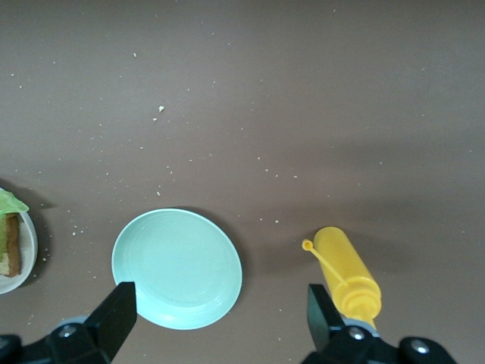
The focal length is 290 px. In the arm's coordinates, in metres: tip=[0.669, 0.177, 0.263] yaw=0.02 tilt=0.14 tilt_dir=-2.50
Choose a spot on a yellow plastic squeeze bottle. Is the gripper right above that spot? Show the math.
Yellow plastic squeeze bottle: at (354, 290)
Going straight down, the gripper lands at: (255, 189)
Error right in the image ≈ 0.104 m
Error up in the image ≈ -0.065 m
Image right, in the arm's axes = (cos(yaw), sin(yaw)) = (cos(0.02), sin(0.02)) = (1.000, 0.020)
Image up, in the arm's axes = (-sin(yaw), cos(yaw)) = (-0.020, 1.000)
Move = error right × image right + error up × image up = 0.104 × (1.000, 0.020) + (-0.065) × (-0.020, 1.000) = (0.105, -0.063) m
New position = tip + move = (0.669, 0.177) + (0.105, -0.063) = (0.774, 0.114) m
Length of the move = √(0.105² + (-0.063)²) = 0.122 m
Lined up (within 0.02 m)? 0.122 ≥ 0.02, so no
